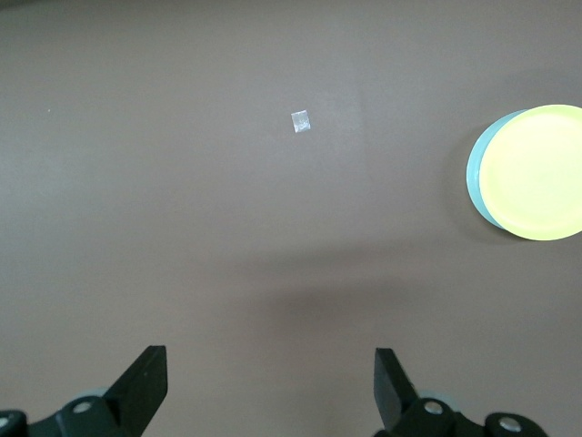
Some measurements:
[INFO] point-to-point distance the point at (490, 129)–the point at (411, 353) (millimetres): 364
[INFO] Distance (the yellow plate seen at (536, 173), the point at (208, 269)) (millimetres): 516
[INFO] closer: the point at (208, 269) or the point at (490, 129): point at (490, 129)
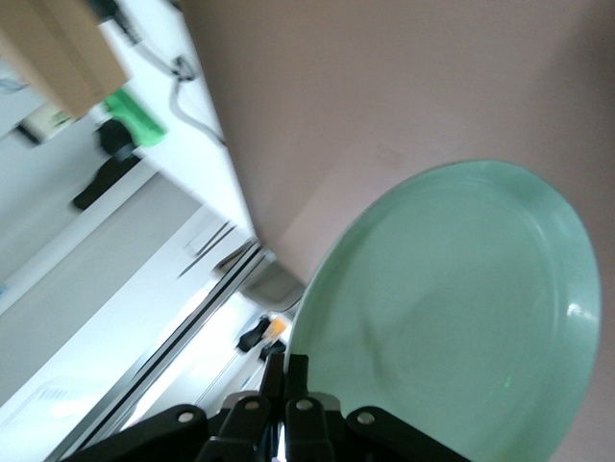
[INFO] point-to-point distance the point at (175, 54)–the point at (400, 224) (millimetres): 447
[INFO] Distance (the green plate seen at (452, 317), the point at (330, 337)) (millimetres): 68
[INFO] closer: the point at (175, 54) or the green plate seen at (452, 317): green plate seen at (452, 317)
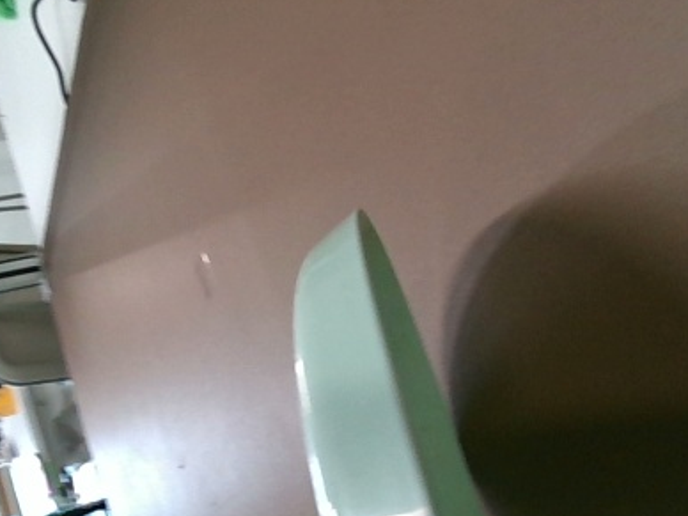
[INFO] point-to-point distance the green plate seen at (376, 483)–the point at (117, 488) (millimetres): 877
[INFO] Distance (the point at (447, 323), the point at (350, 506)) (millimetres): 124
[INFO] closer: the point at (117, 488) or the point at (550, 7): point at (550, 7)
